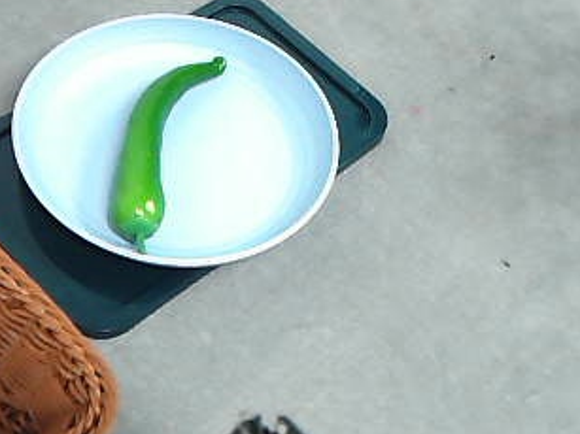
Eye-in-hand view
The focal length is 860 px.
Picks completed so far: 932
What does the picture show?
A green pepper lies on a pale plate over a dark tray on a grey surface, with part of a brown wicker basket at the lower left.
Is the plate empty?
No, there is a green pepper on it.
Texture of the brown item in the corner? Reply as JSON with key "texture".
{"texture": "woven"}
Estimate the distance from the camera to the blue plate at (265, 176).
21.8 inches
How far is it from pixel (329, 300) over to the blue plate at (265, 176)?
3.8 inches
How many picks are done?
932 picks
